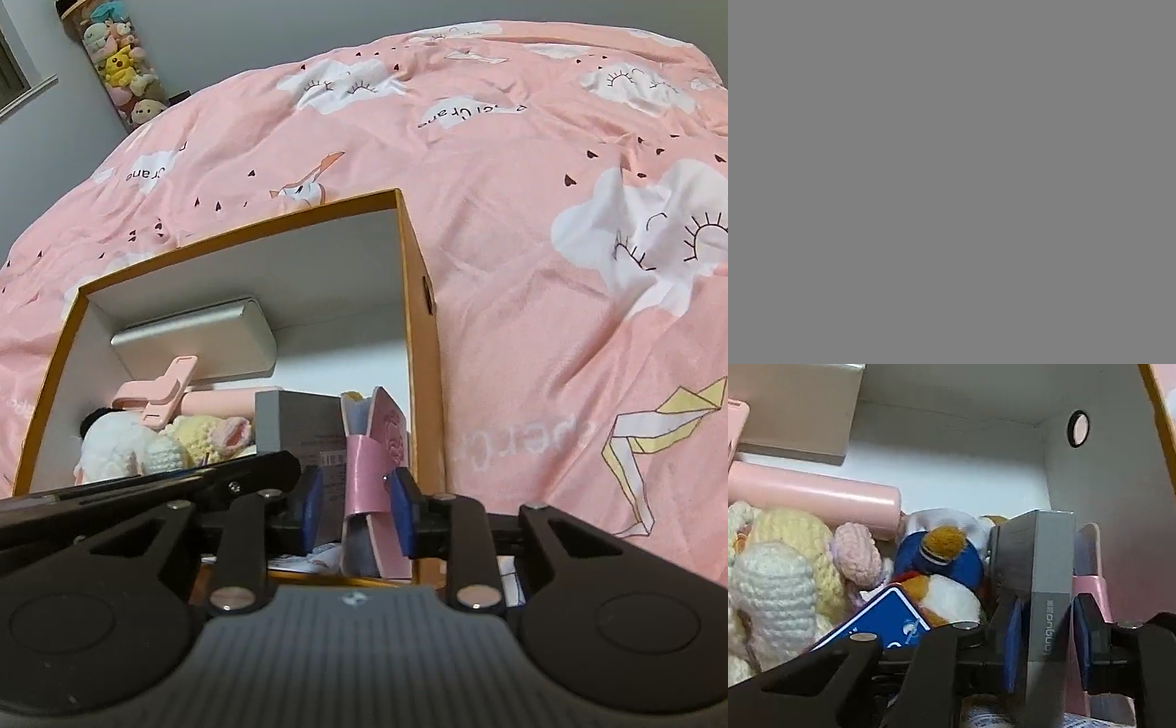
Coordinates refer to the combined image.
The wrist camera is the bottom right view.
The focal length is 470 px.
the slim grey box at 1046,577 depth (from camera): 13.0 cm.
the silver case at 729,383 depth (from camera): 20.2 cm.
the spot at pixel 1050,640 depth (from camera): 12.8 cm.
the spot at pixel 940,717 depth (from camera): 7.1 cm.
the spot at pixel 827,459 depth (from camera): 24.6 cm.
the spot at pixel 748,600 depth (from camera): 14.7 cm.
